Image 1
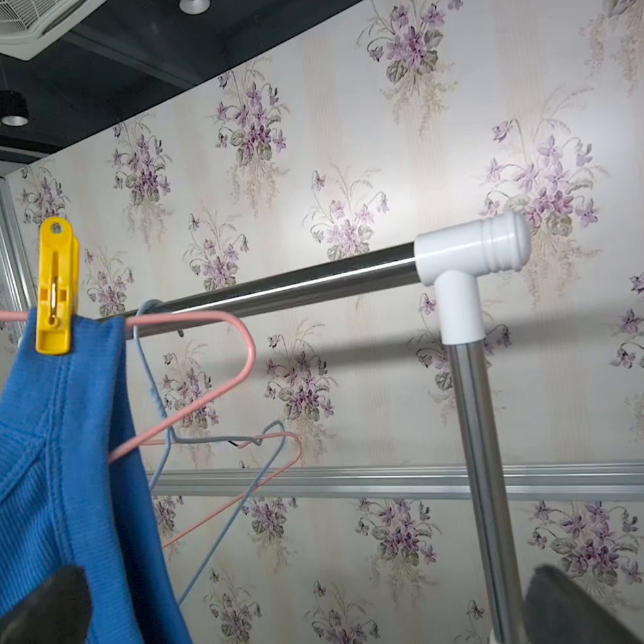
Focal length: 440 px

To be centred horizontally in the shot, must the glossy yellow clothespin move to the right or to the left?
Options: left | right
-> right
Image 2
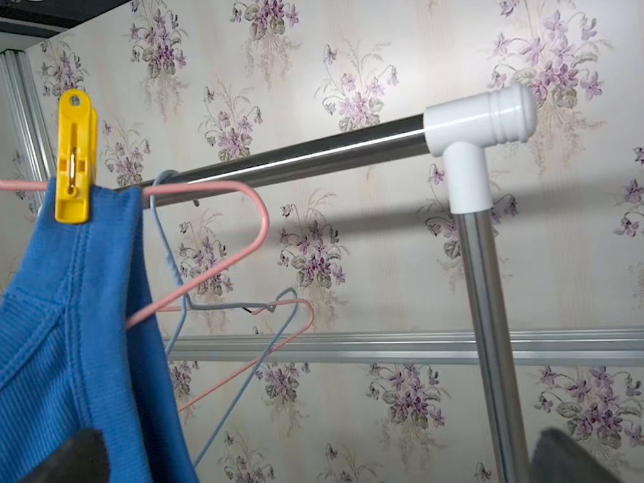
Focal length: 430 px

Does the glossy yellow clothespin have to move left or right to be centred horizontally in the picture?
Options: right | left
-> right
